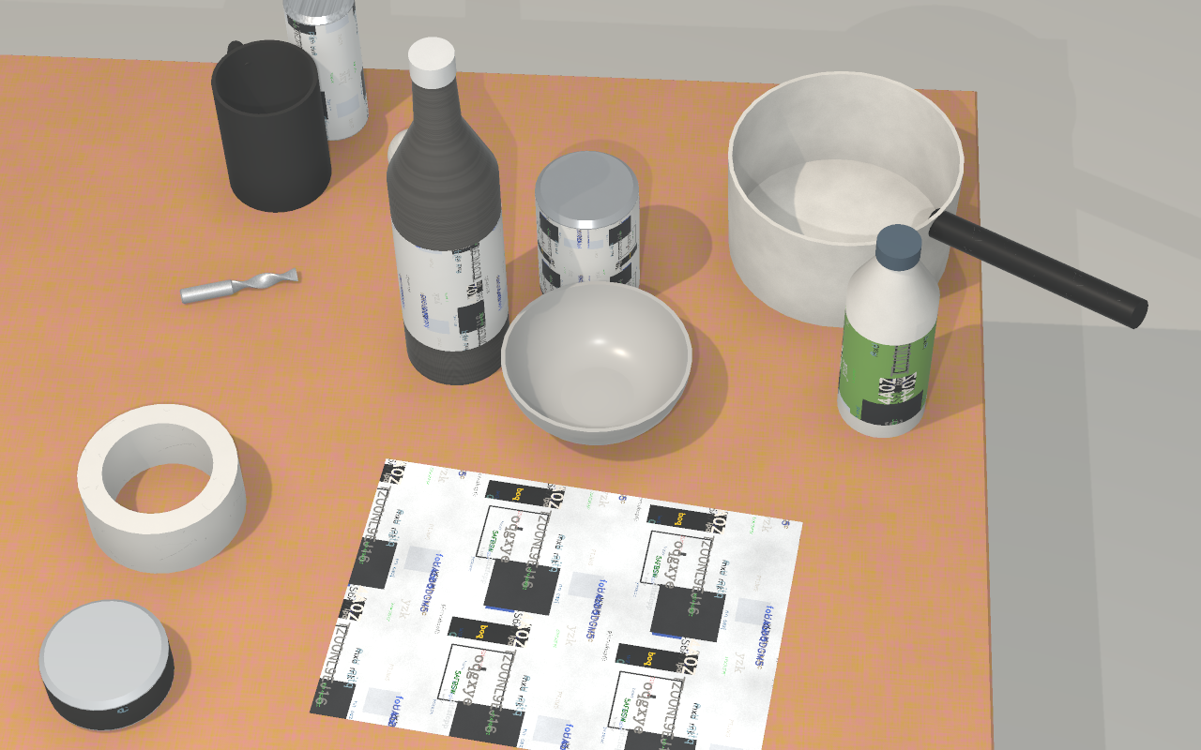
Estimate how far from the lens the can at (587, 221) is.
Approx. 1.87 m.
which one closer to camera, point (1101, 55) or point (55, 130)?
Point (55, 130).
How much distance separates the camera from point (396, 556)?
Approx. 1.83 m.
